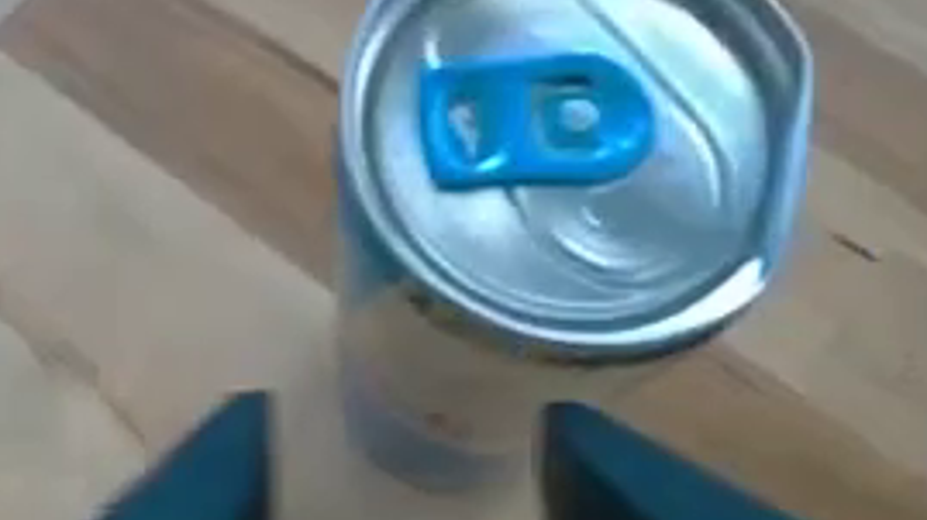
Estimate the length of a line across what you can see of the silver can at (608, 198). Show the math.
Physical span ≈ 5.2 cm
Edge pixels: (342, 198), (797, 198)
Span in pixels = 797 − 342 = 455 px
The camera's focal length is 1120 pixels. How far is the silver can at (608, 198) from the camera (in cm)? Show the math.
Depth = focal length × physical span / span in pixels = 1120 × 5.2 / 455 = 12.8 cm
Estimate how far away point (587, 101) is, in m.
0.13
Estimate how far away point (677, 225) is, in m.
0.13
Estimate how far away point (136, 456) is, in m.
0.24
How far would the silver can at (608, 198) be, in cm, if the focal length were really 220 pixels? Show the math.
Depth = focal length × physical span / span in pixels = 220 × 5.2 / 455 = 2.5 cm
